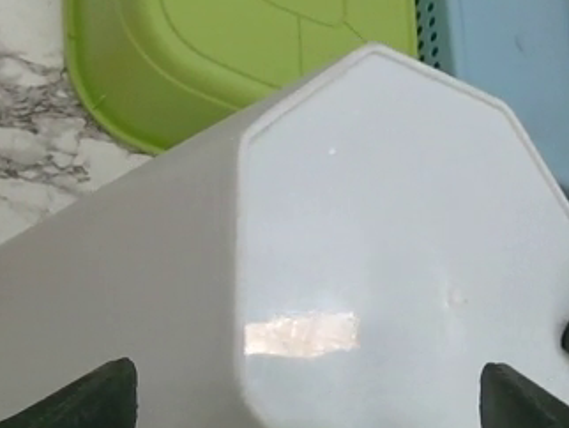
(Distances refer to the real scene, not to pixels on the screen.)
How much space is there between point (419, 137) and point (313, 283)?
0.064 meters

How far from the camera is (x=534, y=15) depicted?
675 millimetres

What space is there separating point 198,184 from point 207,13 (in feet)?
0.974

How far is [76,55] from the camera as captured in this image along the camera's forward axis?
0.485 m

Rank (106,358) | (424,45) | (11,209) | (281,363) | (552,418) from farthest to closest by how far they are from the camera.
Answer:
(424,45) > (11,209) > (106,358) > (281,363) > (552,418)

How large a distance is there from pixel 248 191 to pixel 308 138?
2.6 centimetres

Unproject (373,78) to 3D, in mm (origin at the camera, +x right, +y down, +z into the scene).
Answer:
(27, -40, 209)

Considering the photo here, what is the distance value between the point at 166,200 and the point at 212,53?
0.876 ft

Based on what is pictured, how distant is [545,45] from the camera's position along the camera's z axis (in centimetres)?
67.0

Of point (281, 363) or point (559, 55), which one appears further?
point (559, 55)

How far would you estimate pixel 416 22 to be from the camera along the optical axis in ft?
1.887

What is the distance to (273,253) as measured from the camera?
0.564ft

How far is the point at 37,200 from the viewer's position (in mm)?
444

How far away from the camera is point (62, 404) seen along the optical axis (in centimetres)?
11.6

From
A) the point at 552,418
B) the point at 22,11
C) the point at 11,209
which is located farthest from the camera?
the point at 22,11

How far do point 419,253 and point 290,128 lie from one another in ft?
0.167

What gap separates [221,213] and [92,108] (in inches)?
13.03

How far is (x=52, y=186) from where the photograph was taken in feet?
1.484

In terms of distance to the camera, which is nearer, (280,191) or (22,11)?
(280,191)

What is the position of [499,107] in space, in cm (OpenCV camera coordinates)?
(7.5, -3.7, 24.1)

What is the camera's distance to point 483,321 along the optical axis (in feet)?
0.666

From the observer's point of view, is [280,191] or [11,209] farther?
[11,209]

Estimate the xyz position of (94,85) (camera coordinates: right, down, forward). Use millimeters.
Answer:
(-124, -83, 476)
